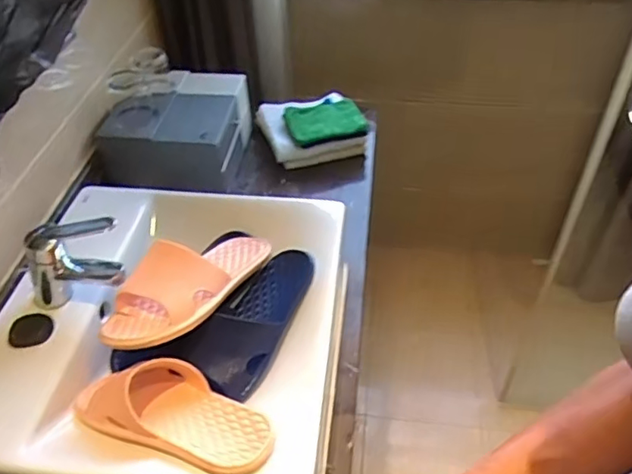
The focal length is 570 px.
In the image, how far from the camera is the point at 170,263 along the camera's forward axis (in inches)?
26.95

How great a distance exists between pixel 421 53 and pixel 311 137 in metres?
0.41

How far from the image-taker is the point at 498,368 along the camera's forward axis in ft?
6.78

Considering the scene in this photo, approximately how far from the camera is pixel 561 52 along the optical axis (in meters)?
1.22

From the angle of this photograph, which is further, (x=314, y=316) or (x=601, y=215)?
(x=601, y=215)

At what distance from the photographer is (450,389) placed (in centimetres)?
211.8

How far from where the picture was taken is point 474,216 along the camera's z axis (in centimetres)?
171.2

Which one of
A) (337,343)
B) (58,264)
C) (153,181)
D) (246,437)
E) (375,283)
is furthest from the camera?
(375,283)

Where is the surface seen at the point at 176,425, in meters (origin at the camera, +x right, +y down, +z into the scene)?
(-0.156, 0.211, 0.634)

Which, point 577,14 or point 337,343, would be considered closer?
point 337,343

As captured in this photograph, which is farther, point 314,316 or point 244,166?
point 244,166

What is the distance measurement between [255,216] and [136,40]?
499mm

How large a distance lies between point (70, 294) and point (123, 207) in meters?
0.18

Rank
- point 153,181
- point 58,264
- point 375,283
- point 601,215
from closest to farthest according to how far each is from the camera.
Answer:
point 58,264
point 153,181
point 601,215
point 375,283

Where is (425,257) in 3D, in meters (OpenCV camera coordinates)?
(0.356, 0.068, 1.839)

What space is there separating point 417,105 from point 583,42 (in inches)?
15.10

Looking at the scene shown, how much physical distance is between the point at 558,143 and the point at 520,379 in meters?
0.66

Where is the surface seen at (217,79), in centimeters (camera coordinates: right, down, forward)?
(-18.2, -29.1, 104.7)

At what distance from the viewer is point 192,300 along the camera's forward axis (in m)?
0.69

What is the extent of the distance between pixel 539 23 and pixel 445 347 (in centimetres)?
122.2

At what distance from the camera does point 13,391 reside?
0.64m

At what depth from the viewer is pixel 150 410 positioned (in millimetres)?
650

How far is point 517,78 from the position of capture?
4.259 feet
